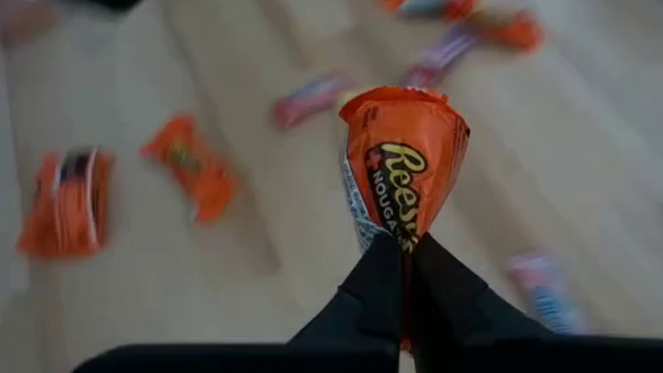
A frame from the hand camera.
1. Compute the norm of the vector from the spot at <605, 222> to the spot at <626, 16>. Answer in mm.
192 millimetres
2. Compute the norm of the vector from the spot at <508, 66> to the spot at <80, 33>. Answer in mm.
347 millimetres
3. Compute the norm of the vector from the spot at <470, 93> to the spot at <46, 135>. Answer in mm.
305 millimetres
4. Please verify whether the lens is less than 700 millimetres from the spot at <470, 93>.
yes
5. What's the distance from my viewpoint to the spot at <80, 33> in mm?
359 millimetres
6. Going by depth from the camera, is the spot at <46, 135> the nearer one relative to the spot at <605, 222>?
no
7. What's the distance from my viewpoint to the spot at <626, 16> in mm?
329 millimetres
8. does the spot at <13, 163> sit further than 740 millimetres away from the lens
no
